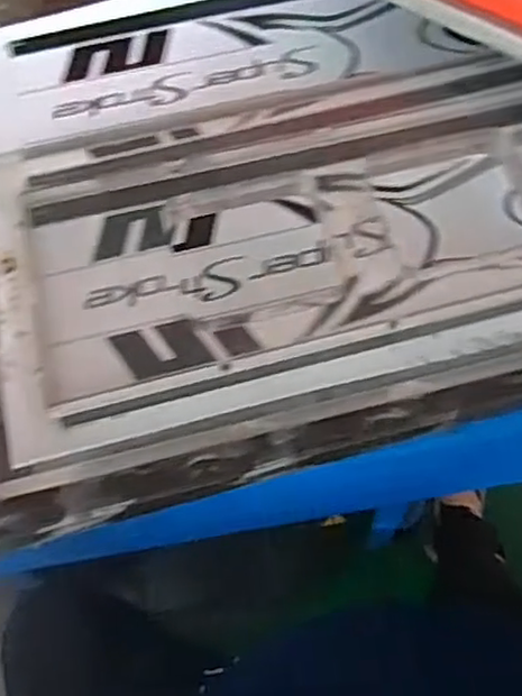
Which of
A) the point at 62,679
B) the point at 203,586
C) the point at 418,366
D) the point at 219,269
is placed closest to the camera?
the point at 418,366

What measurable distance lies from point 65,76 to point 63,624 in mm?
593

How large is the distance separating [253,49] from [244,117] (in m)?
0.053

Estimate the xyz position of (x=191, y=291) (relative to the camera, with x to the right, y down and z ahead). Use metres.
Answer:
(-0.030, -0.025, 0.320)

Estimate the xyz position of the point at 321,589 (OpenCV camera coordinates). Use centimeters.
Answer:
(6.9, 27.7, 87.8)

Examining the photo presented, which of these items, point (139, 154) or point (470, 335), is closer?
point (470, 335)

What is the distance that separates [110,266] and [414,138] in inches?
5.87

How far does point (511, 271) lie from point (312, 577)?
0.644 m

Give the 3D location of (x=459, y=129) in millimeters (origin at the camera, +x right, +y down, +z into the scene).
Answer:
(91, -101, 343)

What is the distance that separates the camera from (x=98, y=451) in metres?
0.286

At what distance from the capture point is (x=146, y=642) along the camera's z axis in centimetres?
83.1

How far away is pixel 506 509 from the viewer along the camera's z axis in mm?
1262

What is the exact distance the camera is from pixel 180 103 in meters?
0.366

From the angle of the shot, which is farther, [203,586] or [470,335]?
[203,586]

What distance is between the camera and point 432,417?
0.298 m

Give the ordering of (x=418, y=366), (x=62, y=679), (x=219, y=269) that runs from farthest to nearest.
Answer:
(x=62, y=679) → (x=219, y=269) → (x=418, y=366)

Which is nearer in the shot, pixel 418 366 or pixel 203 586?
pixel 418 366

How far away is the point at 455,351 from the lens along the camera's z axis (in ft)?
0.926

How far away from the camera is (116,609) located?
0.822 m

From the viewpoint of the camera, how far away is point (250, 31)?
38.8 centimetres

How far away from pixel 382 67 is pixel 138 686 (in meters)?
0.687

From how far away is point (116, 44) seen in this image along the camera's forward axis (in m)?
0.386

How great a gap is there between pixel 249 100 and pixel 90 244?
0.111 metres
